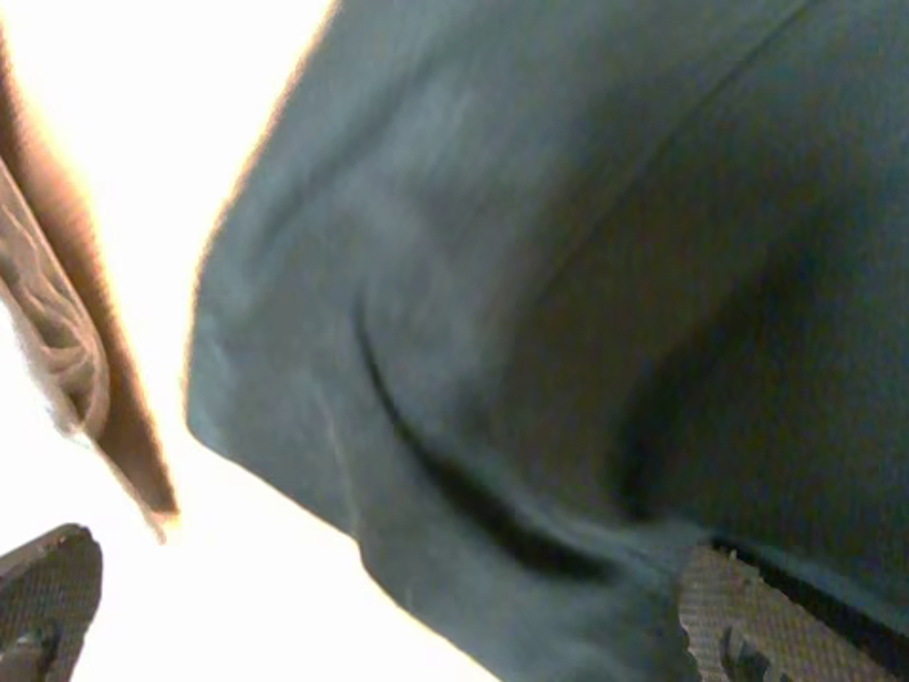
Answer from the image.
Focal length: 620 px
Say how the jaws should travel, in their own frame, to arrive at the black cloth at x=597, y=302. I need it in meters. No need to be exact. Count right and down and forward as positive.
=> (0.04, -0.02, 0.05)
